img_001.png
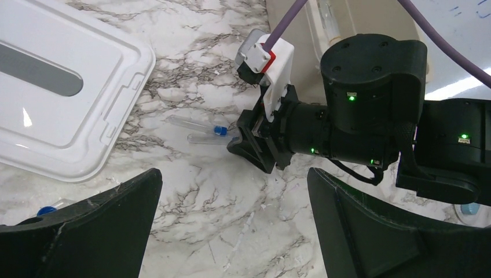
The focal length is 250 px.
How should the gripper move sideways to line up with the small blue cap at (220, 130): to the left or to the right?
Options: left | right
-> left
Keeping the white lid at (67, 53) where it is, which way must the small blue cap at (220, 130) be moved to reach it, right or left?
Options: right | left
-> left
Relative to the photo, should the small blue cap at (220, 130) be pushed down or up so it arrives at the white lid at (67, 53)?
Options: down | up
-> up
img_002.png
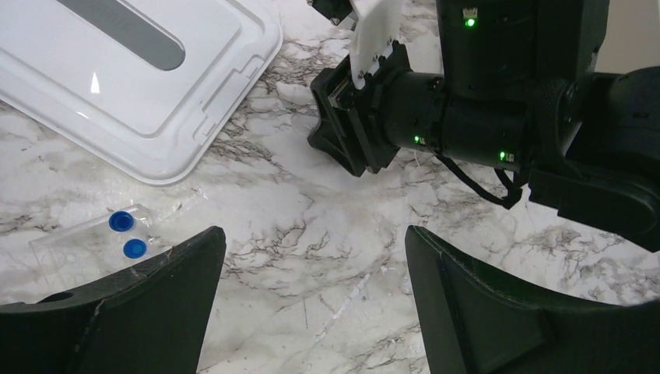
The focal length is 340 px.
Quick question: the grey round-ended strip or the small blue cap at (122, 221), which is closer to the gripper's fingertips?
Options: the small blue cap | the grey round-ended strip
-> the small blue cap
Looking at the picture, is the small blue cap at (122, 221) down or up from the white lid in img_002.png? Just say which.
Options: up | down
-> down
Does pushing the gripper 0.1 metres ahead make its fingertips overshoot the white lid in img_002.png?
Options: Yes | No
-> No
